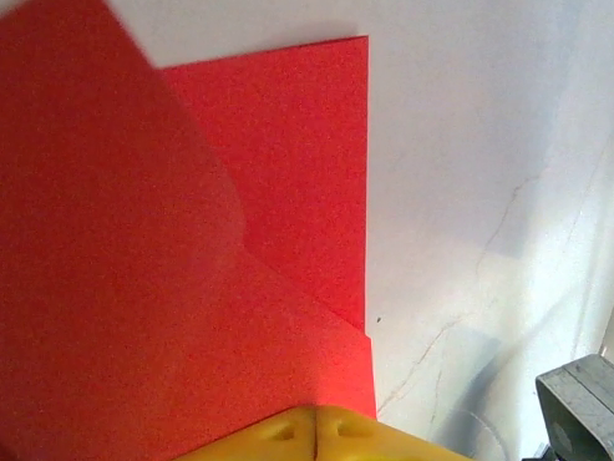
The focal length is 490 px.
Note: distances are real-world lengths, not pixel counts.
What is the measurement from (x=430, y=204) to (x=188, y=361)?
67 mm

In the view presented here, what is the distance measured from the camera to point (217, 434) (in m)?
0.08

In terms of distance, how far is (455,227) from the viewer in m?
0.13

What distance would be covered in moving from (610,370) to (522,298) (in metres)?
0.05

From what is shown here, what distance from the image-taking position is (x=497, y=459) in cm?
26.4

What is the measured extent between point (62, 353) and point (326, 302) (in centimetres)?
4.7

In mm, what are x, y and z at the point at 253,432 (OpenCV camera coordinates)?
(-9, 33, 77)

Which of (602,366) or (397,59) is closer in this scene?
(397,59)

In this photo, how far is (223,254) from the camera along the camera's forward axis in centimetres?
6.6

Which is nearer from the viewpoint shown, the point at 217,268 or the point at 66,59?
the point at 66,59

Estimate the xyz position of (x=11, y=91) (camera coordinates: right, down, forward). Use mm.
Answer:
(-26, -12, 43)

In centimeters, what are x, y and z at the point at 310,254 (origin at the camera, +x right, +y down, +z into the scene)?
(0.1, 0.4, 8.1)

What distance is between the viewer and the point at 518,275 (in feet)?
0.61

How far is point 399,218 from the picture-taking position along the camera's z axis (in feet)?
0.34

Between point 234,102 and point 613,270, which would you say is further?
point 613,270

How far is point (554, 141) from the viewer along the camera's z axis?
0.17 metres

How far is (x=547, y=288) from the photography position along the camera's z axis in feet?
0.76

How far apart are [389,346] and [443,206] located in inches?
1.42

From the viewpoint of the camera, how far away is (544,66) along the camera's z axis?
14.4 cm

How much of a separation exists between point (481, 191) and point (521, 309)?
96mm

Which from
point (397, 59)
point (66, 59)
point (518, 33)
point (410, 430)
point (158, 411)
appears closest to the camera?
point (66, 59)

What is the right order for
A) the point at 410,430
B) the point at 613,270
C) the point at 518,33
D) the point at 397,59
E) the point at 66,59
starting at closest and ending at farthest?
1. the point at 66,59
2. the point at 397,59
3. the point at 518,33
4. the point at 410,430
5. the point at 613,270

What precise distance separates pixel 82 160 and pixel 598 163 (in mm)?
258
